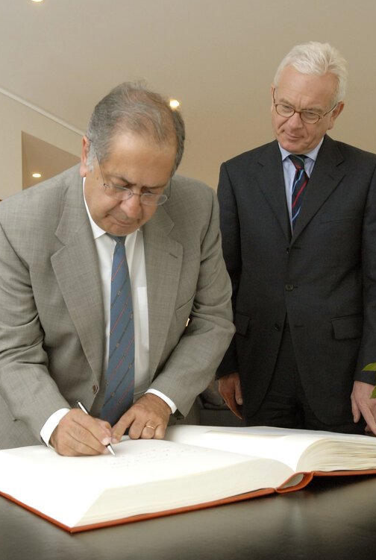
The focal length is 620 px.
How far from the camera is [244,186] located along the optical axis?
6.89 feet

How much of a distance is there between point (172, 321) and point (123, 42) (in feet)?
13.6

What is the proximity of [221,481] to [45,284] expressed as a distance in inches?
26.9

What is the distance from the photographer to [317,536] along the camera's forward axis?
30.0 inches

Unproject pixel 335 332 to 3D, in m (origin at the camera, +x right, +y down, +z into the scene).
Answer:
(0.46, 0.16, 1.95)

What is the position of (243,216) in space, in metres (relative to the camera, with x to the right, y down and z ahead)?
(0.18, -0.21, 2.07)

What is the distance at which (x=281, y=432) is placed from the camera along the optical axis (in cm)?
124

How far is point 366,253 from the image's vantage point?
1948 mm

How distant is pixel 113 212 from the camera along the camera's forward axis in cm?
136

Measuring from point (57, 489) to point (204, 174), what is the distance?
26.7 feet

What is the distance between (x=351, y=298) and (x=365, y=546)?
1.30m

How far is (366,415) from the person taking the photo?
1.85m

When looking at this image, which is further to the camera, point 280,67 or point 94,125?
point 280,67

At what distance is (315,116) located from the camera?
1.95 metres

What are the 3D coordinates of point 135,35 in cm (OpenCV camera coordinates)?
(-42, -195, 498)

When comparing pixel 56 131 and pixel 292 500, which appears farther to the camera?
pixel 56 131

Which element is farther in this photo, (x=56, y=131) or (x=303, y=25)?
(x=56, y=131)

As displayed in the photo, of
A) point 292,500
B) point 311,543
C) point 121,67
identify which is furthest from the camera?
point 121,67

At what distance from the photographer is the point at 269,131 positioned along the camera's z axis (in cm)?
713

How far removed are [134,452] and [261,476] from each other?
0.24 metres

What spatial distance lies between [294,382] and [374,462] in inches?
35.5

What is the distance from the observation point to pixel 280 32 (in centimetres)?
494

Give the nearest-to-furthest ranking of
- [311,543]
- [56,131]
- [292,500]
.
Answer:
[311,543] < [292,500] < [56,131]
